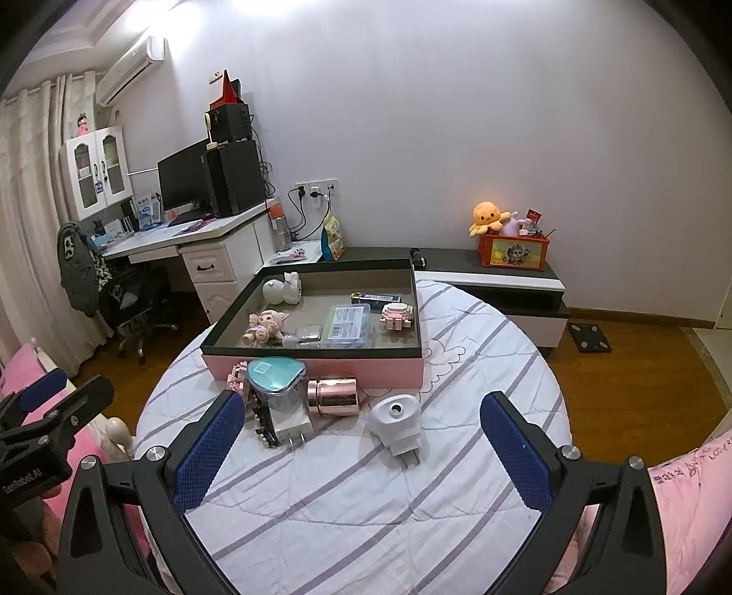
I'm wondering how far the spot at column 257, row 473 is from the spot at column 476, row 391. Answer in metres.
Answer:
0.249 m
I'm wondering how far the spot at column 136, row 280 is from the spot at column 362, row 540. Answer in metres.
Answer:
1.986 m
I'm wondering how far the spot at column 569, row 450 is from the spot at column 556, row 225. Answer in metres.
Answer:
1.564 m
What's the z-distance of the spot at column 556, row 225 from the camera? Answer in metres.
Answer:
1.177 m
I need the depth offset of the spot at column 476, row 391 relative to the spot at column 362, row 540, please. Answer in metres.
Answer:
0.118 m
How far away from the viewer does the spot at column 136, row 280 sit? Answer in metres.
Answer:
1.428 m
